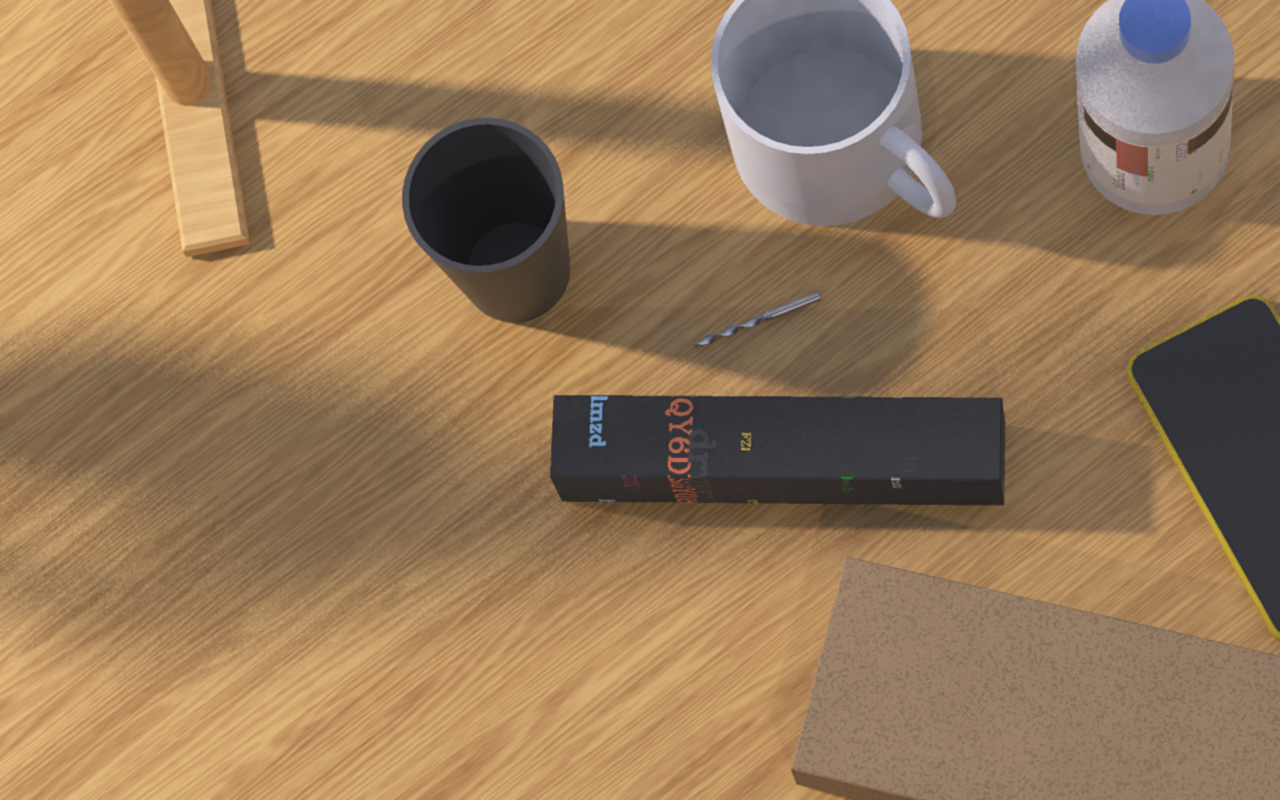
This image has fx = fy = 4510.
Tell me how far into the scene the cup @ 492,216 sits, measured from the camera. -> 2.04 m from the camera.
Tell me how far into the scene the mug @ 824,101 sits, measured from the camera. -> 2.05 m from the camera.
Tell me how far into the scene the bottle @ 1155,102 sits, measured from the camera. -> 1.91 m from the camera.
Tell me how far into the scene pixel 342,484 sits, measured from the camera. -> 2.03 m from the camera.
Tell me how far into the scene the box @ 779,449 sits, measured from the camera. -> 1.97 m from the camera.
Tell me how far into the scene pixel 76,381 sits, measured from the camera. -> 2.06 m from the camera.
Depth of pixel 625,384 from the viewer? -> Approximately 2.03 m.
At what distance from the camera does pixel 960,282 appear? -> About 2.03 m.
